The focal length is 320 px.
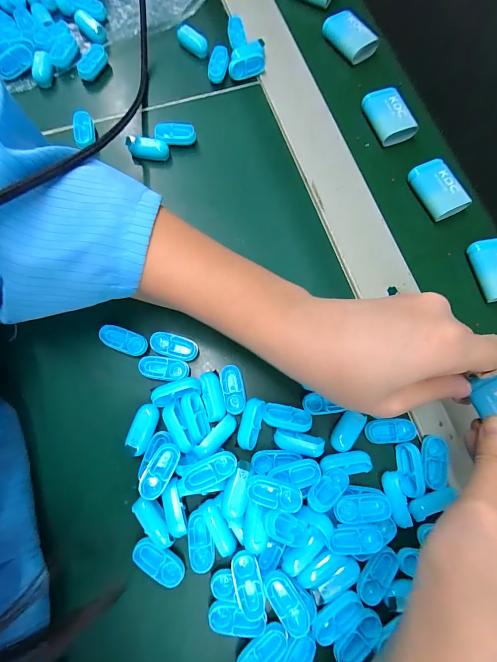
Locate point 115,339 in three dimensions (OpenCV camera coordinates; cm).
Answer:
(-9.5, 0.6, 23.0)

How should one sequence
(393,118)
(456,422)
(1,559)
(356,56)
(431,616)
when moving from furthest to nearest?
(356,56) > (393,118) > (456,422) > (1,559) > (431,616)

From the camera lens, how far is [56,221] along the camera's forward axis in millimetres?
171

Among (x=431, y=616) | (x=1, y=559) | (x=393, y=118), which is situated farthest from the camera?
(x=393, y=118)

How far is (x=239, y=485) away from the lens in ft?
0.640

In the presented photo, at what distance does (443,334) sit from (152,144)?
26.2cm

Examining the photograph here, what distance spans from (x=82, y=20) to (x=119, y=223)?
0.912 feet

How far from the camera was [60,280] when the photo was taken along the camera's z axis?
17.1 centimetres

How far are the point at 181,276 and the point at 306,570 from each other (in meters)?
0.191

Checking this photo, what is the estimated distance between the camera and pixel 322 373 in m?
0.163

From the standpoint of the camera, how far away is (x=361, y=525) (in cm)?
19.3

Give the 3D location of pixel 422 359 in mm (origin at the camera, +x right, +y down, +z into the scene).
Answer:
(80, 13, 145)

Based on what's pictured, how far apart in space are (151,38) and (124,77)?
44 mm

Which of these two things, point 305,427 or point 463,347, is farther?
point 305,427

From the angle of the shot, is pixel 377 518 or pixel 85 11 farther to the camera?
pixel 85 11

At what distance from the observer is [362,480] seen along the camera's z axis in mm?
214

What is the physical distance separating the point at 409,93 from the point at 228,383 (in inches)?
13.20

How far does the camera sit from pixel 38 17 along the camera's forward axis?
0.982 ft

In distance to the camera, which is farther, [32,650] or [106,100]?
[106,100]

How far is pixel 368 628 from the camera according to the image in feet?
0.625

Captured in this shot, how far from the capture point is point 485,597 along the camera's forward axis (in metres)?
0.126

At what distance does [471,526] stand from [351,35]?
419mm

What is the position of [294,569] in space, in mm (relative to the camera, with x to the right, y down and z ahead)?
(28, 145, 192)
